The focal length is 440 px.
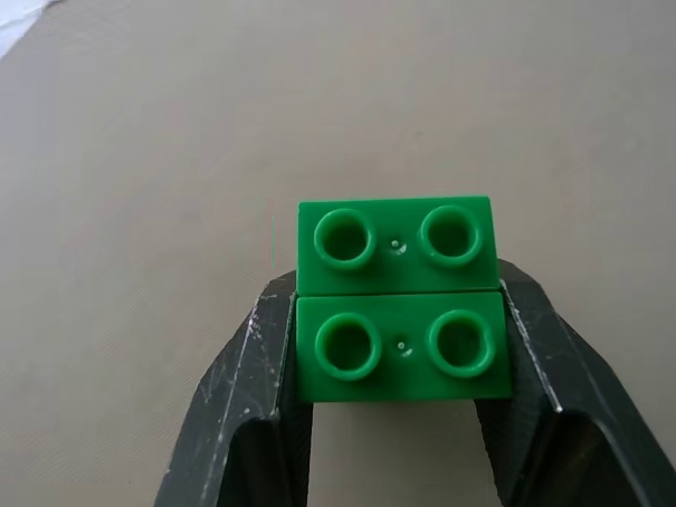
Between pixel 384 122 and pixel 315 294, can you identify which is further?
pixel 384 122

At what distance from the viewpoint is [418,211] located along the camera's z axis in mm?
78

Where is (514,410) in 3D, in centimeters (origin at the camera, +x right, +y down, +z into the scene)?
(2.8, 2.5, 6.8)

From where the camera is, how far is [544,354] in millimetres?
64

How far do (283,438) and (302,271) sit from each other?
2.7cm

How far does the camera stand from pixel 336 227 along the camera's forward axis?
7.7 centimetres

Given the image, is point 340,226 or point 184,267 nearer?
point 340,226

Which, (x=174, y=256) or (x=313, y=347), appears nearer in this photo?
(x=313, y=347)

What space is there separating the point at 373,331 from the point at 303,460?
0.093 feet

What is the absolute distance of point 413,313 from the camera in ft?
0.239

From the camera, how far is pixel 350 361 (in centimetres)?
7.2

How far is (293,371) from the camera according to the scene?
0.070m

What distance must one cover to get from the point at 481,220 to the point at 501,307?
1.5 centimetres

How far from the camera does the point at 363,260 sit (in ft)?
0.243

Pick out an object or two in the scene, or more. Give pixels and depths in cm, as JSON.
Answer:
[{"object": "green cube", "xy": [400, 302], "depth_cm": 7.4}]

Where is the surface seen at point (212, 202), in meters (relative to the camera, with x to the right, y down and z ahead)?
(-0.036, -0.015, 0.127)

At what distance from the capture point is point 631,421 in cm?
5.7
